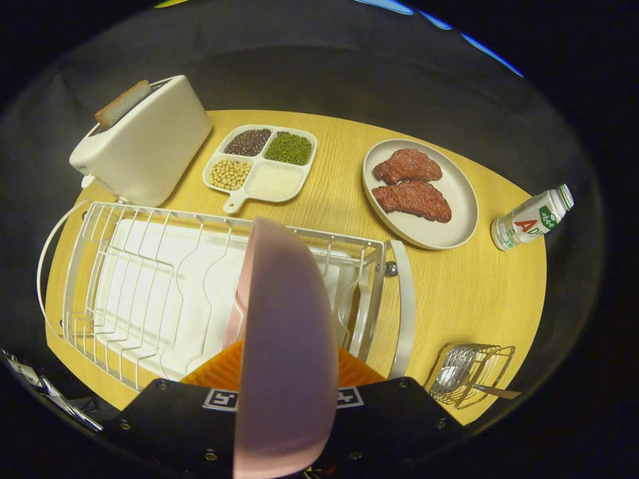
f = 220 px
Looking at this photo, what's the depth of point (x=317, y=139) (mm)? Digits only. 330
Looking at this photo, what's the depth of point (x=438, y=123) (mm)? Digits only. 339
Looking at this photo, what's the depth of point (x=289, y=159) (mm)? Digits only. 298
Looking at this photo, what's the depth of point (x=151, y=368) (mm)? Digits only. 184
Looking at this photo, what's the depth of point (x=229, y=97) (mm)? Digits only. 342
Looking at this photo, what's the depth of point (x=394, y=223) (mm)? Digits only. 255
